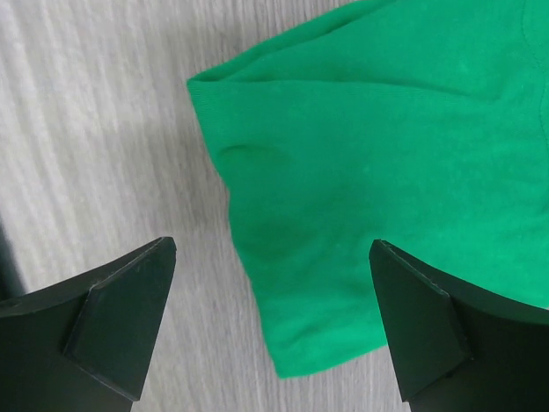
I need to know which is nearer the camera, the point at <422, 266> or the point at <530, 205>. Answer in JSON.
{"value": "point at <422, 266>"}
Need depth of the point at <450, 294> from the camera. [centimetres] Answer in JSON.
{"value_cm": 8.5}
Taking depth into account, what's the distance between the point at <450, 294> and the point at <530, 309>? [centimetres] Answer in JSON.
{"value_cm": 1.6}
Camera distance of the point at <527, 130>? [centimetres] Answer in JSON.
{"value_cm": 20.1}
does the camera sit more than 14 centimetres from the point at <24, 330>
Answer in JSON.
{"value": false}
